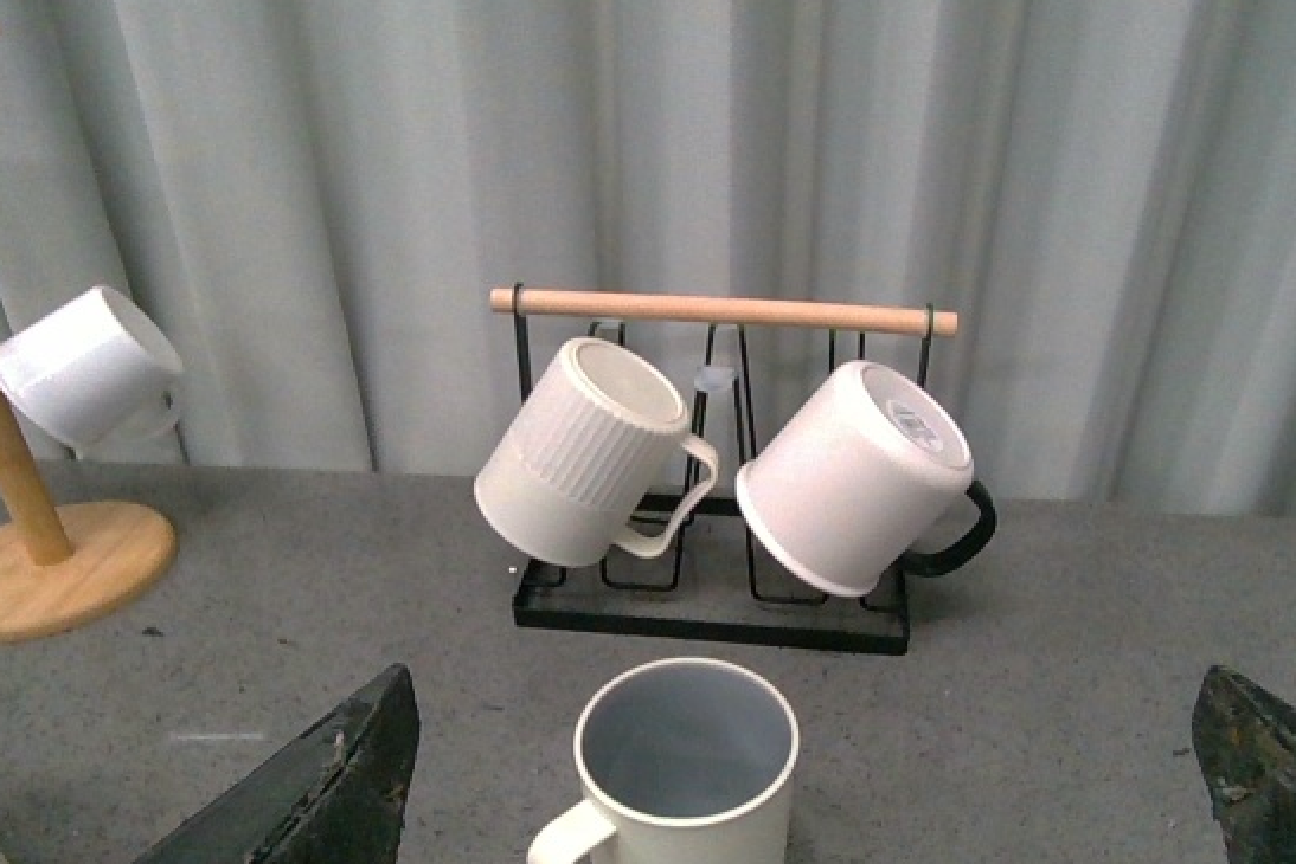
Left/right direction to push the wooden mug tree at [53, 571] to the smooth white mug at [868, 465]: right.
direction to move the wooden mug tree at [53, 571] to reach the wooden bar at [536, 301], left or right: right
direction to move the wooden mug tree at [53, 571] to reach the small smooth white cup at [685, 749], left or right: right
Along the image's vertical axis, the small smooth white cup at [685, 749] is displaced from the smooth white mug at [868, 465] in this direction: down.
Toward the small smooth white cup at [685, 749], the wooden bar at [536, 301] must move in the image in this vertical direction: down.
